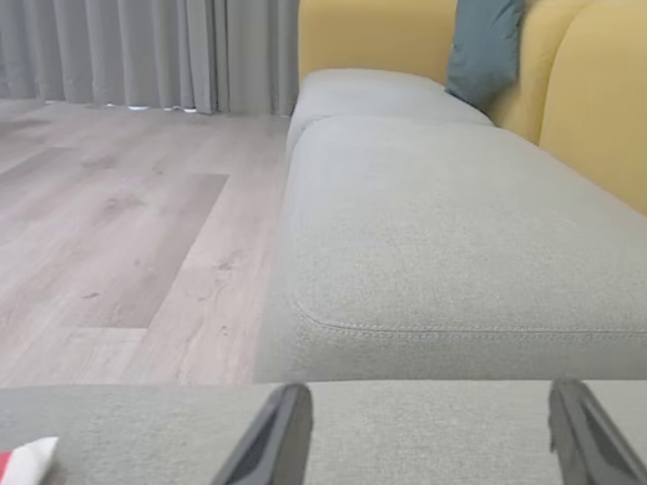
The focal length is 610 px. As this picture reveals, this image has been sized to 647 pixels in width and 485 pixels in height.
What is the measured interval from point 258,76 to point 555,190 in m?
2.96

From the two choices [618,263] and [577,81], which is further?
[577,81]

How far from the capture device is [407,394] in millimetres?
389

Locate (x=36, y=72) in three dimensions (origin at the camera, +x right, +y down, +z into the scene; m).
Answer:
(-1.500, -0.879, 3.690)

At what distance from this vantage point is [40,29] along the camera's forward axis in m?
3.63

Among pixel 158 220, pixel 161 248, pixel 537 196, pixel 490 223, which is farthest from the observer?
pixel 158 220

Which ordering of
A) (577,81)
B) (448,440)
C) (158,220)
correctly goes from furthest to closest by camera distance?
1. (158,220)
2. (577,81)
3. (448,440)

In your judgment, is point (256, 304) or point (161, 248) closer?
point (256, 304)

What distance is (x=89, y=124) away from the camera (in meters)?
3.19

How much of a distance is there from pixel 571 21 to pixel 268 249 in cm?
94.5

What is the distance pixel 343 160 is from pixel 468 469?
32.20 inches

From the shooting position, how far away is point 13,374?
108.4cm

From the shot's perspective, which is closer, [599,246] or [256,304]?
[599,246]

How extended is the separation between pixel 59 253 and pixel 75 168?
851 mm

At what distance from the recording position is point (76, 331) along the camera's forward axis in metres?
1.24

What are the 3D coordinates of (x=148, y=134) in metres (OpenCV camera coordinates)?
(-0.776, -0.478, 3.061)

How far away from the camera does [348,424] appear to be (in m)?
0.35

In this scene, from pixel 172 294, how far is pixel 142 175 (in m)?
1.04

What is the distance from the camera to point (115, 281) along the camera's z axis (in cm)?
146.1

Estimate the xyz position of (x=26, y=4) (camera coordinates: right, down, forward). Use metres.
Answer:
(-1.489, -1.194, 3.590)

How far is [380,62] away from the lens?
2.70 m

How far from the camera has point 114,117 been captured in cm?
335.6

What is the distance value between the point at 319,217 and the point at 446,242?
19.4 cm
